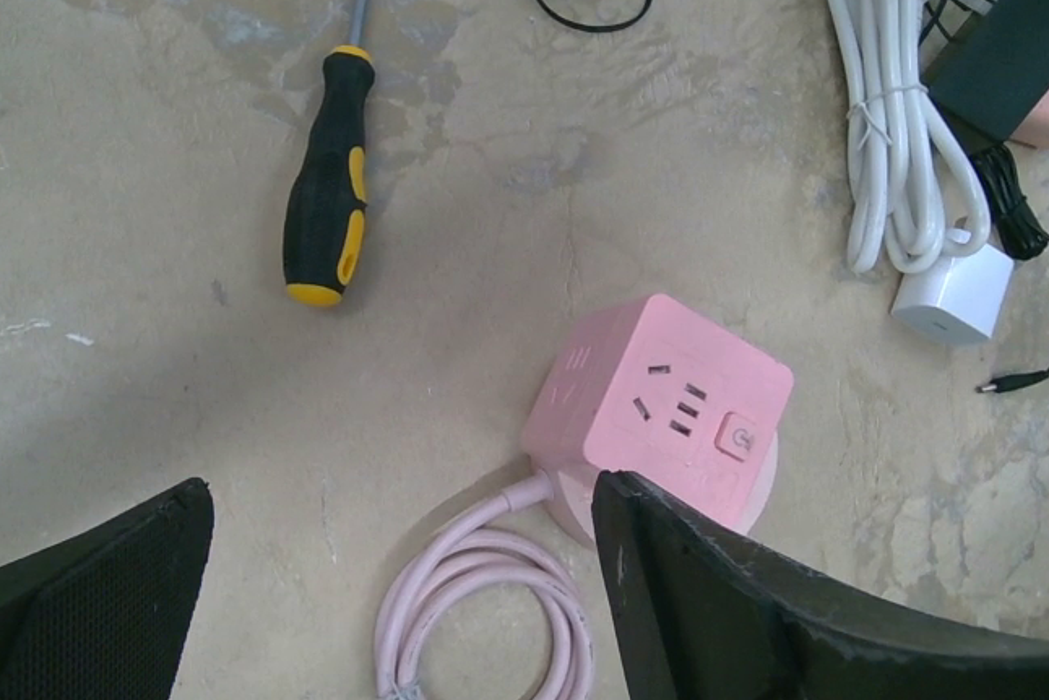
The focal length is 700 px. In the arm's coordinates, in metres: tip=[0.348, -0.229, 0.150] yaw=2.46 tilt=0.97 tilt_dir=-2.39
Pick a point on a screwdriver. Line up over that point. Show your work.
Screwdriver: at (322, 236)
Going straight down, the gripper lands at: (359, 465)
Offset right in the picture: about -0.018 m
Offset up in the picture: about 0.082 m
Picture right, in the arm's axes = (cos(yaw), sin(yaw)) = (cos(2.46), sin(2.46)) = (-0.777, 0.630)
Picture up, in the arm's axes = (-sin(yaw), cos(yaw)) = (-0.630, -0.777)
Move = offset right * picture right + offset up * picture up = -0.018 * (-0.777, 0.630) + 0.082 * (-0.630, -0.777) = (-0.038, -0.075) m
Target = tip + move = (0.348, -0.229) + (-0.038, -0.075) = (0.310, -0.304) m
Distance to move = sqrt((-0.038)^2 + (-0.075)^2) = 0.084 m
Lined up before moving (within 0.02 m)? 0.084 >= 0.02, so no
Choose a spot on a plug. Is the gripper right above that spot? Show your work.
Plug: at (661, 398)
Going straight down, the gripper lands at: (359, 465)
Offset right in the picture: about 0.086 m
Offset up in the picture: about 0.023 m
Picture right, in the arm's axes = (cos(yaw), sin(yaw)) = (cos(2.46), sin(2.46)) = (-0.777, 0.630)
Picture up, in the arm's axes = (-sin(yaw), cos(yaw)) = (-0.630, -0.777)
Move = offset right * picture right + offset up * picture up = 0.086 * (-0.777, 0.630) + 0.023 * (-0.630, -0.777) = (-0.081, 0.036) m
Target = tip + move = (0.348, -0.229) + (-0.081, 0.036) = (0.267, -0.193) m
Distance to move = sqrt((-0.081)^2 + 0.036^2) = 0.089 m
Lined up (within 0.02 m)? 0.089 >= 0.02, so no
